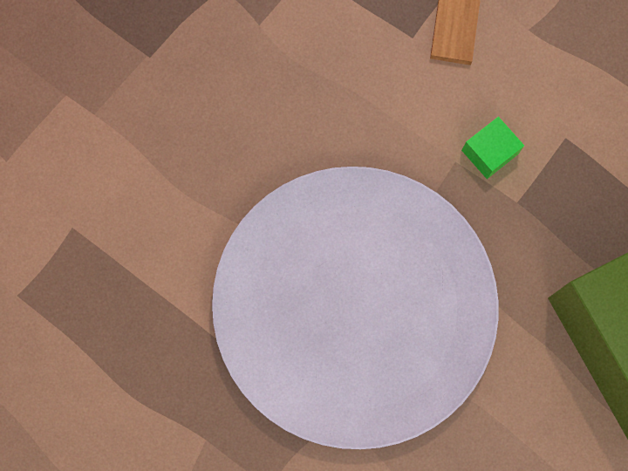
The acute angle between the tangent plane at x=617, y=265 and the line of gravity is 90°.
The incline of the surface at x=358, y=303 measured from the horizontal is 0°.
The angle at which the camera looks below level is 75°.
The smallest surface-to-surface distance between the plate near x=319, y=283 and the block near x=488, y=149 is 3.3 centimeters.
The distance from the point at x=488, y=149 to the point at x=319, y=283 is 13.8 centimeters.
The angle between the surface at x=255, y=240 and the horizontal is 20°.
